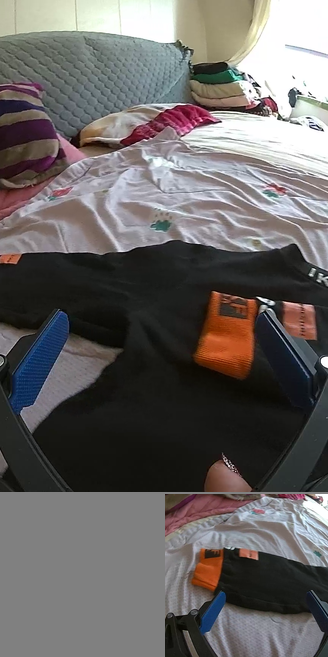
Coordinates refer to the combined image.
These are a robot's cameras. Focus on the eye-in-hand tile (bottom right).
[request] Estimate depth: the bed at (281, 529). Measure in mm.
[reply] About 268 mm.
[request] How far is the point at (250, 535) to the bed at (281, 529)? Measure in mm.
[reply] The distance is about 105 mm.
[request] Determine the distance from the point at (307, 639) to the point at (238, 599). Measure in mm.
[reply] It comes to 155 mm.
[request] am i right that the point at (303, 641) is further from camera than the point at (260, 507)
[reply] no
